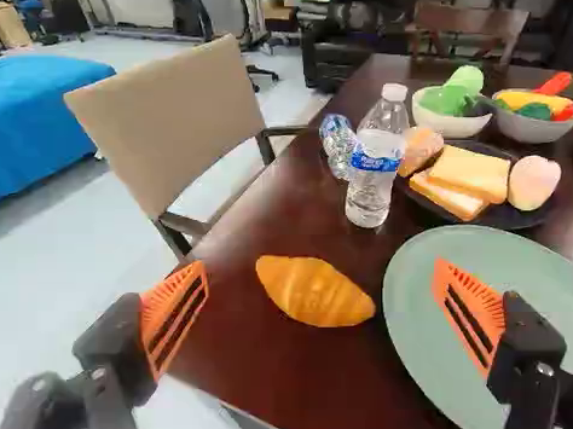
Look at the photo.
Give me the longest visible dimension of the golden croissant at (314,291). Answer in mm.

about 132 millimetres

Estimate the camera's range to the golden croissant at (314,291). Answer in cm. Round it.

about 30 centimetres

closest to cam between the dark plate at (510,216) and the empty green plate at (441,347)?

the empty green plate

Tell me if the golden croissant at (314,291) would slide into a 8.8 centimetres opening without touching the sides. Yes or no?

yes

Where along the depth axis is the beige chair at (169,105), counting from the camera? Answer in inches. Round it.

about 27 inches

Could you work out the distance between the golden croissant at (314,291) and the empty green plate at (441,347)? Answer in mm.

about 140 millimetres

